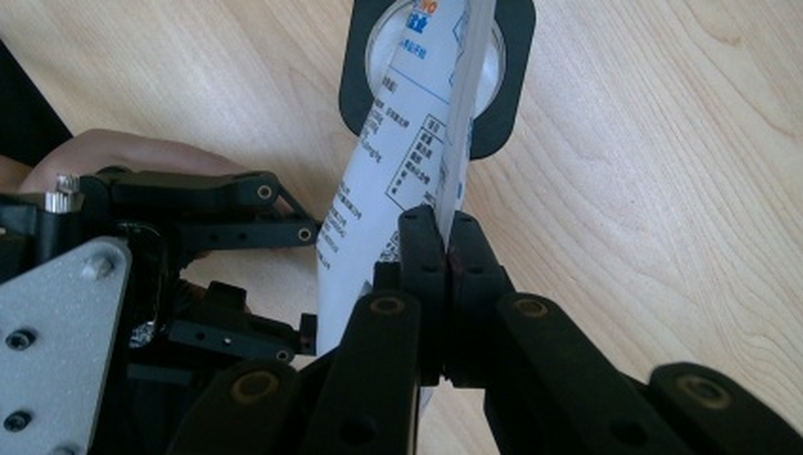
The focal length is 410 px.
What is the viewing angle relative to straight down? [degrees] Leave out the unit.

8

